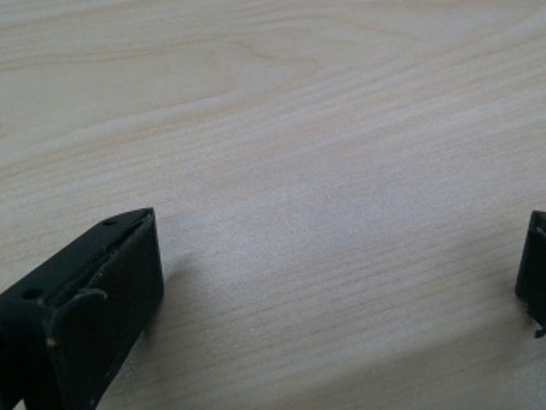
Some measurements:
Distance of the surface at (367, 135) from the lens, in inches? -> Its depth is about 4.6 in.
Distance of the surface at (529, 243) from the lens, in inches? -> Its depth is about 3.0 in.
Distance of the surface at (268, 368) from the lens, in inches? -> Its depth is about 3.6 in.
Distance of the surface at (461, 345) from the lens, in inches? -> Its depth is about 3.4 in.
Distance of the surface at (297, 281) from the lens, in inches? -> Its depth is about 3.9 in.
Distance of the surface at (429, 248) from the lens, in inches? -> Its depth is about 3.9 in.
